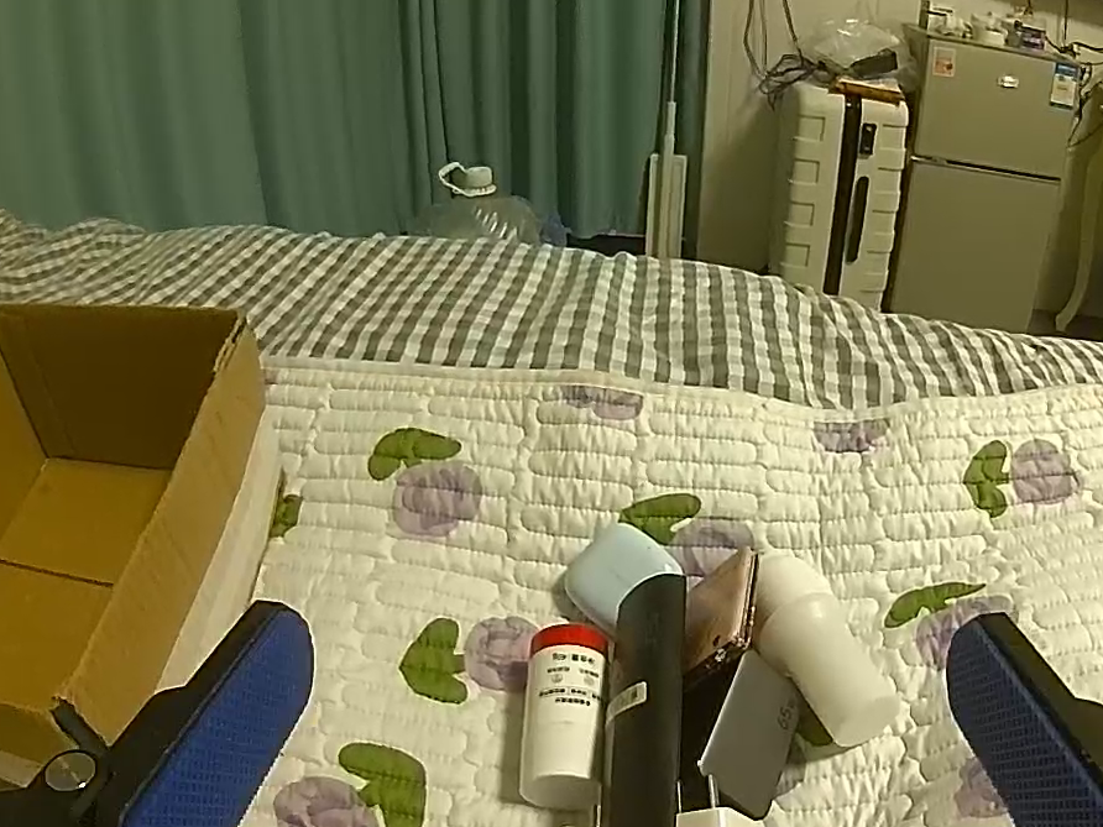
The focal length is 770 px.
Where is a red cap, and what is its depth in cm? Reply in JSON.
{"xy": [569, 638], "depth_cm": 31.8}
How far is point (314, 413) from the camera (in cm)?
42.6
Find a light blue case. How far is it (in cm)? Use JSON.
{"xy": [617, 569], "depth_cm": 36.2}
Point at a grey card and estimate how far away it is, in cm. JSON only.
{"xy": [753, 729], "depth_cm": 27.9}
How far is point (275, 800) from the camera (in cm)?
26.0
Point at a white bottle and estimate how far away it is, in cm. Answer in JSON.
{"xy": [821, 649], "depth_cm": 30.9}
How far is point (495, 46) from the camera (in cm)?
211.8
